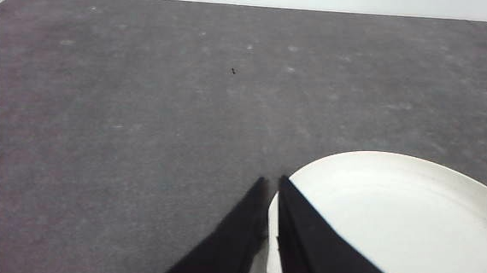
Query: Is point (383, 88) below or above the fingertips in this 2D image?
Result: Above
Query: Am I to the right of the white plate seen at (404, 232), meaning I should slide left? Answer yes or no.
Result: No
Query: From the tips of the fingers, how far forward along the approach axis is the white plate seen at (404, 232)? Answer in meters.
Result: 0.131
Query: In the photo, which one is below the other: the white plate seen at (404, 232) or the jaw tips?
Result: The white plate seen at (404, 232)
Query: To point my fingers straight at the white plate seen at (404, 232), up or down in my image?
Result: down
